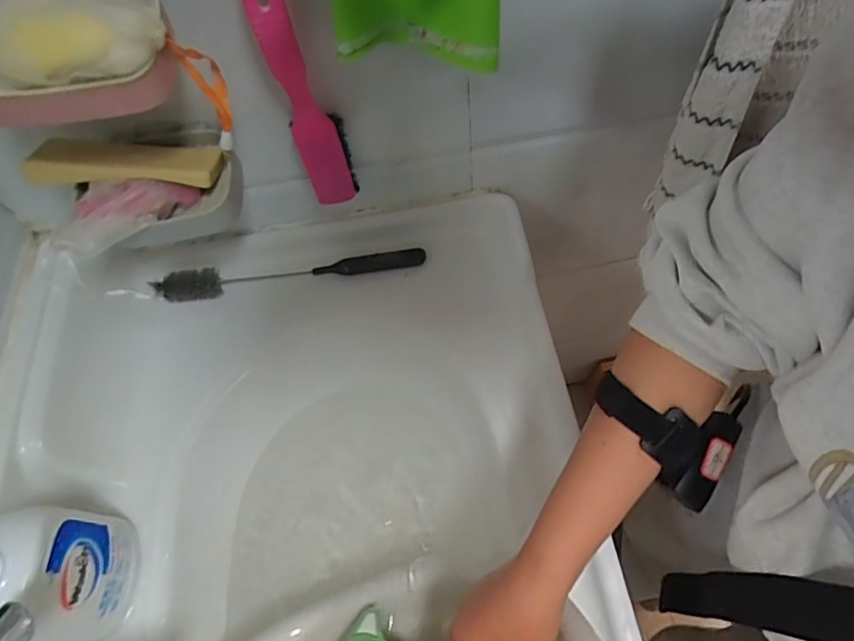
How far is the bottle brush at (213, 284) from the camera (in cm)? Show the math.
Edges: (154, 290), (425, 257)
Physical span across the view ≈ 30.6 cm
Span in the image = √((425 - 154)² + (290 - 257)²) = 273 px
Focal length ≈ 540 px
Depth = focal length × physical span / span in the image = 540 × 30.6 / 273 = 60.5 cm
